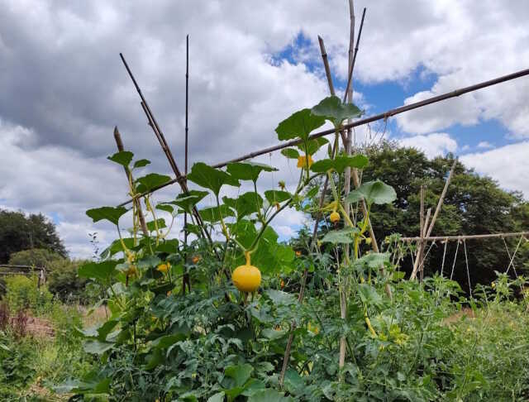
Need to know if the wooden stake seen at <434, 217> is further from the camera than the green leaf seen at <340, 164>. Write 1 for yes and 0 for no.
1
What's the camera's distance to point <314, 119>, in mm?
2352mm
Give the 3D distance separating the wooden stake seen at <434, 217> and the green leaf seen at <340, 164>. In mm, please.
2274mm
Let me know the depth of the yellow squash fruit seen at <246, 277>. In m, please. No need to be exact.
2.24m
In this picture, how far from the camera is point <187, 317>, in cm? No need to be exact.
244cm
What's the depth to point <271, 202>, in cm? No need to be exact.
252cm
